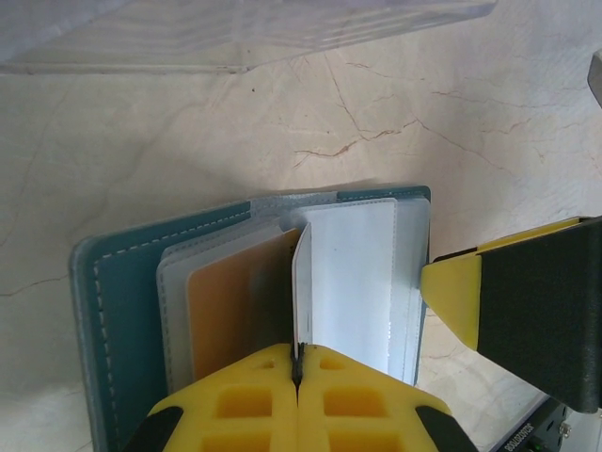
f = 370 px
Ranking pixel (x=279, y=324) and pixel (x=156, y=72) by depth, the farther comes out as pixel (x=279, y=324).
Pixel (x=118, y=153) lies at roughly 9.5 centimeters from the camera.
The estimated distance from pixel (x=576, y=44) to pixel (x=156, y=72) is 29.1 centimeters.
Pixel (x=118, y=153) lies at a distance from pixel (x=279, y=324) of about 6.8 centimeters.
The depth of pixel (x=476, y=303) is 13.2 centimeters.
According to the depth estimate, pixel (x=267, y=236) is 11.3 centimeters from the camera.
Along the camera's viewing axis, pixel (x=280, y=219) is 12.2 centimeters out.
